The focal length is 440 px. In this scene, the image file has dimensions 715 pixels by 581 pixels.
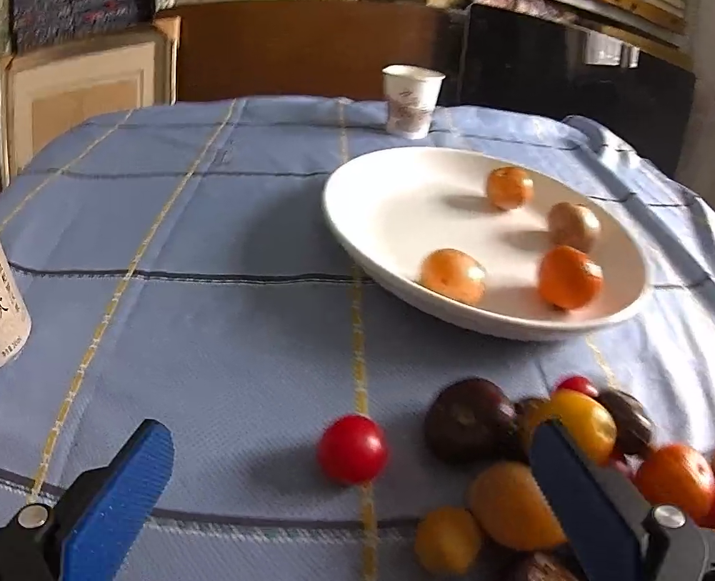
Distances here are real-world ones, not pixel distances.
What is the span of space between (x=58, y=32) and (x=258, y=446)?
5.263 feet

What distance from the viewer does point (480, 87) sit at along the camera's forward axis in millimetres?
1200

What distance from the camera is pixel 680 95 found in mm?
1196

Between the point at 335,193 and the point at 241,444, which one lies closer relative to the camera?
the point at 241,444

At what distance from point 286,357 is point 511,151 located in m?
0.454

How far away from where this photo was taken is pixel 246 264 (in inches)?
11.75

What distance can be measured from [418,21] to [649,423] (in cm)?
131.7

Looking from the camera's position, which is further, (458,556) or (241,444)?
(241,444)

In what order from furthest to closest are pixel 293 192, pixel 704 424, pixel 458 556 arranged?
pixel 293 192, pixel 704 424, pixel 458 556

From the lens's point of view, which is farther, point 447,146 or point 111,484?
point 447,146

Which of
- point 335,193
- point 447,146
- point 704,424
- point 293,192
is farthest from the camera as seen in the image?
point 447,146

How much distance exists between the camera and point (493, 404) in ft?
0.616

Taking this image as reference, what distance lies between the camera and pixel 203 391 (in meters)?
0.213

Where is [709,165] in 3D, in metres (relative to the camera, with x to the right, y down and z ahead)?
(1.368, -0.496, 1.250)

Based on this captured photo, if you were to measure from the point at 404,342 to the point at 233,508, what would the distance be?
13.4cm

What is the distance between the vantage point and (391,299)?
0.281 m

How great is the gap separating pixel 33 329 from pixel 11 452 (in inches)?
3.74

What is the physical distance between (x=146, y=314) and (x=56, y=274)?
0.319 ft

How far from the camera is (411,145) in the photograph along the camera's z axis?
1.704 ft

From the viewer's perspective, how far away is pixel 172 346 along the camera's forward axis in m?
0.235

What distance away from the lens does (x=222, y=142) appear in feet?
1.578

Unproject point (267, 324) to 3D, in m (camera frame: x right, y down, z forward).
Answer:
(-0.053, 0.020, 0.256)

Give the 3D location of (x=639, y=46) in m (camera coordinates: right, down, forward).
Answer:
(1.024, -0.894, 1.169)
